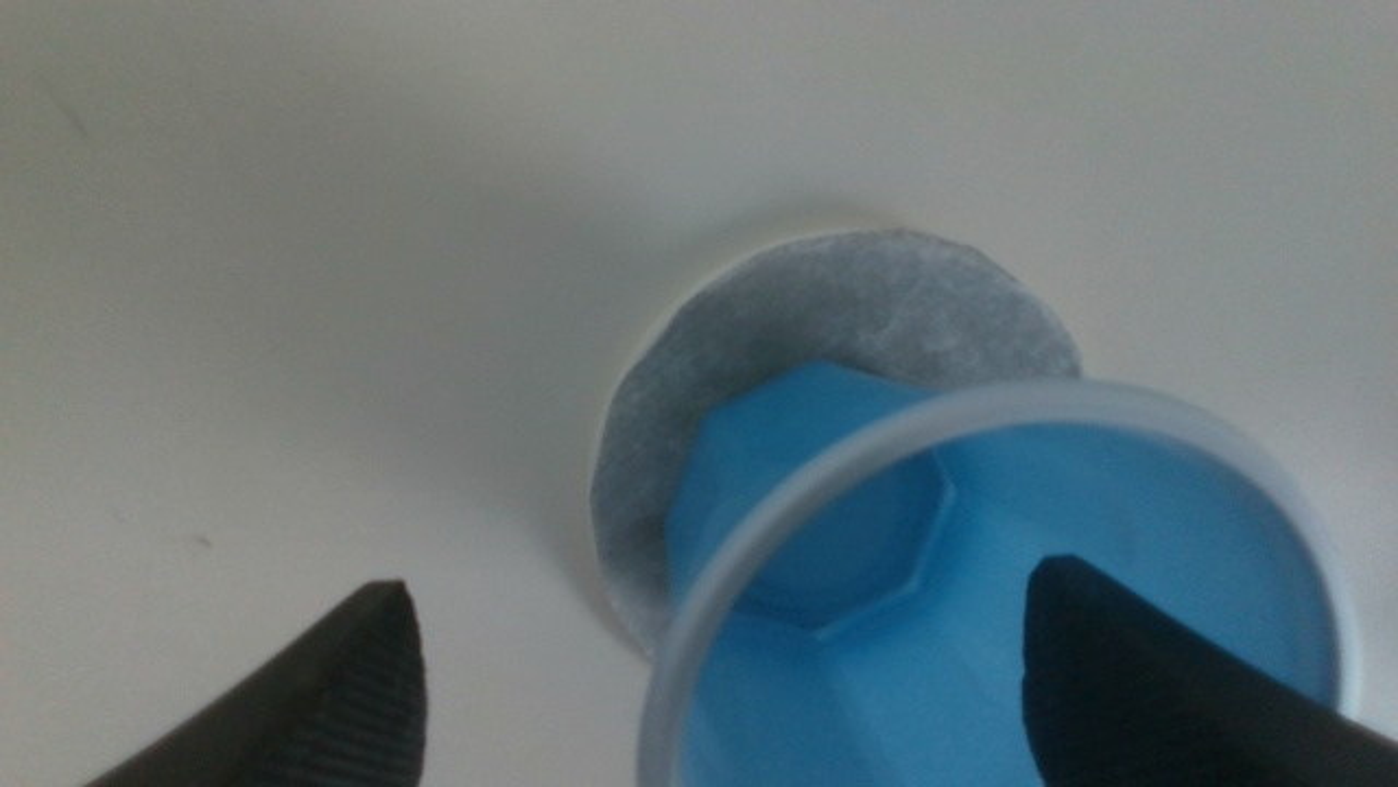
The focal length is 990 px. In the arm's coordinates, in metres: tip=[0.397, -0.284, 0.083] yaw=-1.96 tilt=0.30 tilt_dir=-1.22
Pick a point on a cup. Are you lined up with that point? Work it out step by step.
Cup: at (831, 503)
Where the gripper would land: (661, 539)
Error right in the picture ≈ 0.029 m
Error up in the picture ≈ 0.004 m
Picture right, in the arm's axes = (cos(yaw), sin(yaw)) = (cos(-1.96), sin(-1.96)) = (-0.379, -0.925)
Picture up, in the arm's axes = (-sin(yaw), cos(yaw)) = (0.925, -0.379)
Move = error right * picture right + error up * picture up = 0.029 * (-0.379, -0.925) + 0.004 * (0.925, -0.379) = (-0.007, -0.028) m
Goal = tip + move = (0.397, -0.284) + (-0.007, -0.028) = (0.390, -0.312) m
Distance to move = sqrt((-0.007)^2 + (-0.028)^2) = 0.029 m
Lined up (within 0.02 m)? 0.029 >= 0.02, so no
